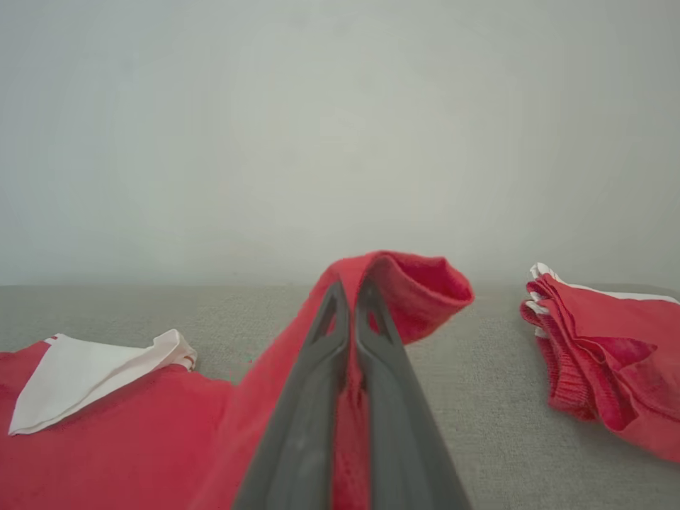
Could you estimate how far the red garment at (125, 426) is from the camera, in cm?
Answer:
23.3 cm
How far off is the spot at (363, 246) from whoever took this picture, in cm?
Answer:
52.8 cm
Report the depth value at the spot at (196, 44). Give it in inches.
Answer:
17.4 in
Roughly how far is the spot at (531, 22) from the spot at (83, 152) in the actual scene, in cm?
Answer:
60.5 cm
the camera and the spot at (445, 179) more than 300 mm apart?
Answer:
Yes
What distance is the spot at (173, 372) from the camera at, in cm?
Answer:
27.1 cm
